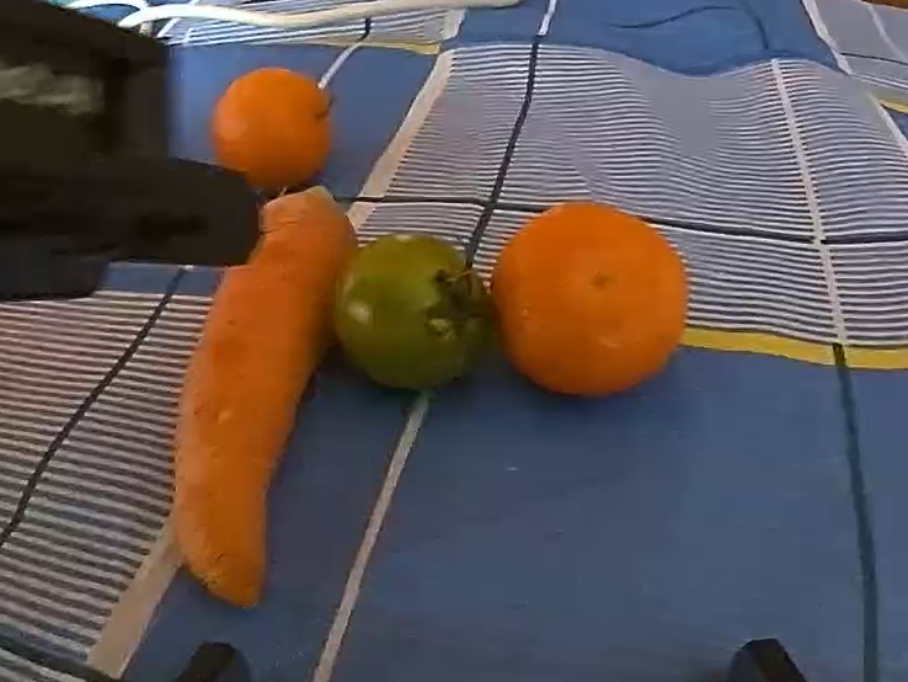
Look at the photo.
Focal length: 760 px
<question>If one sentence says the large orange mandarin located at (591, 300) is not left of centre and another says the large orange mandarin located at (591, 300) is not right of centre, which sentence is correct, the second or the first?</question>
<answer>The first.</answer>
<question>If the large orange mandarin located at (591, 300) is pushed straight away from the round green tomato located at (412, 313), which way does the large orange mandarin located at (591, 300) slide in the image, right or left?</question>
<answer>Right.</answer>
